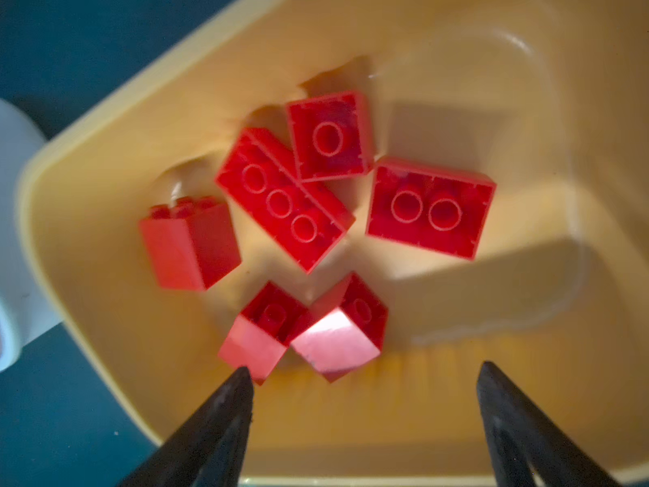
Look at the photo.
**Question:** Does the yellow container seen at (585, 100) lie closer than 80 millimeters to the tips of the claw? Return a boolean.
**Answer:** false

